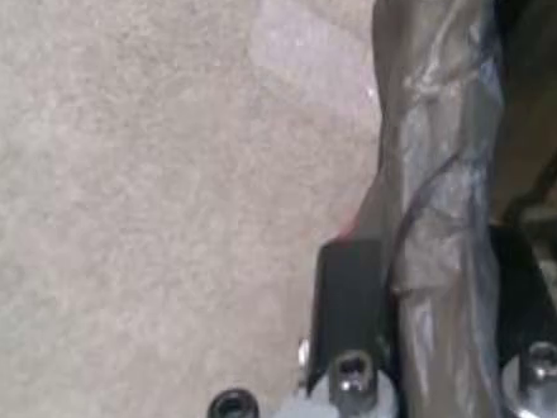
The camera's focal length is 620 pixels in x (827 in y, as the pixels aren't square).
camera range to the spot at (x=386, y=359): 10.6 centimetres.
the spot at (x=322, y=33) z-depth: 39.1 centimetres.
Euclidean distance the spot at (x=89, y=82) to the spot at (x=322, y=33): 13.8 centimetres.
nearer of the spot at (x=480, y=5) and the spot at (x=84, y=302): The spot at (x=480, y=5).
